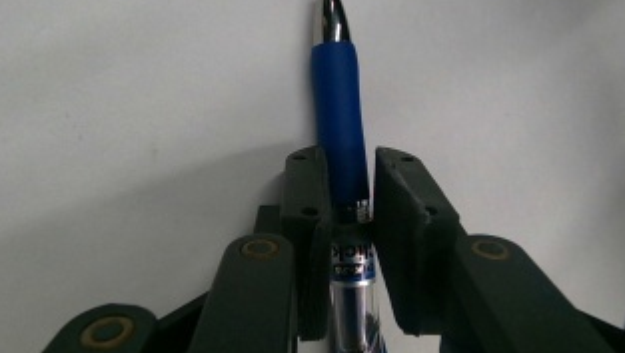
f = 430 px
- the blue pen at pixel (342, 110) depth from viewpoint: 9.5 cm
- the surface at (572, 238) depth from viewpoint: 16.7 cm
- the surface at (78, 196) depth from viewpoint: 8.5 cm
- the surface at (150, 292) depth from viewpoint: 9.1 cm
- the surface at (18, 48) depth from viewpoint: 8.1 cm
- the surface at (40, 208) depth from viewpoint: 8.2 cm
